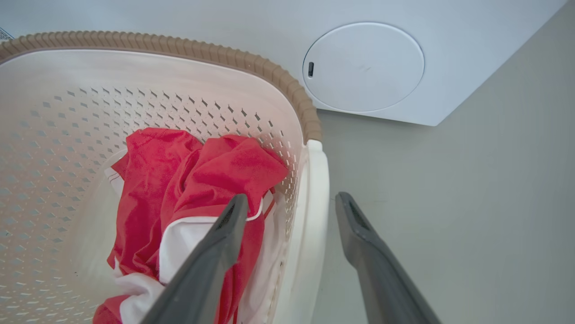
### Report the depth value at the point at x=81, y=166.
about 22.0 cm

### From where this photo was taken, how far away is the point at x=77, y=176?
about 22.0 cm

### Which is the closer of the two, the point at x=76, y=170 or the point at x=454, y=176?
the point at x=76, y=170

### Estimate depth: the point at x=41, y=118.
about 18.2 cm

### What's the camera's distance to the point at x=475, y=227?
about 24.3 cm

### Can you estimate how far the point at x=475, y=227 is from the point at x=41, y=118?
about 44.0 cm

